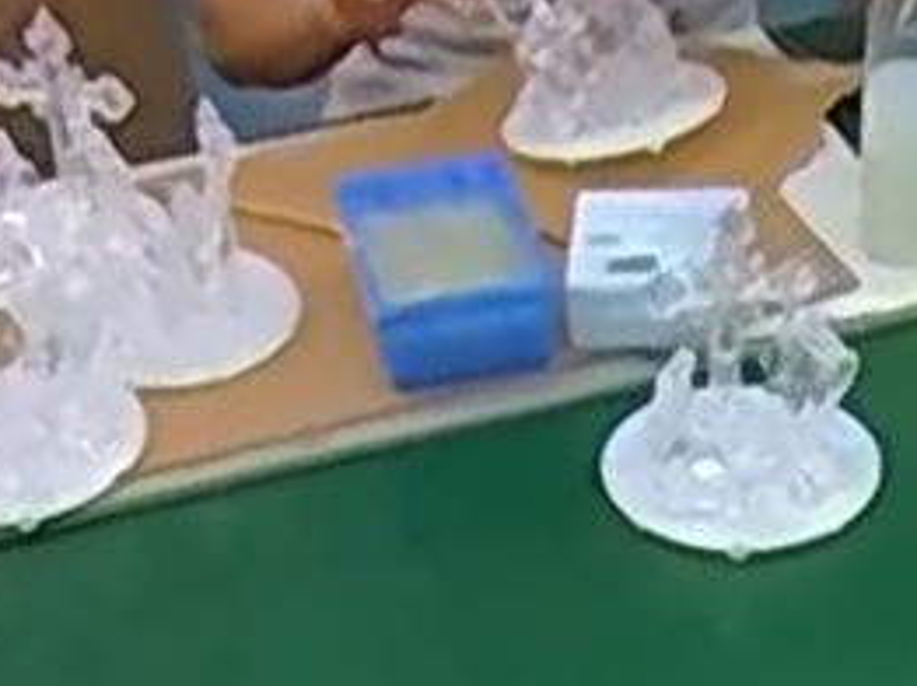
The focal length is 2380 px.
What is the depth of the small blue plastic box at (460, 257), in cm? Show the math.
Edges: (426, 158), (479, 381)
Physical size: about 12.0 cm
Size in the image = sqrt((479 - 426)^2 + (381 - 158)^2) = 229 px
Distance from the camera = focal length * physical size / size in the image = 2380 * 12.0 / 229 = 124.7 cm
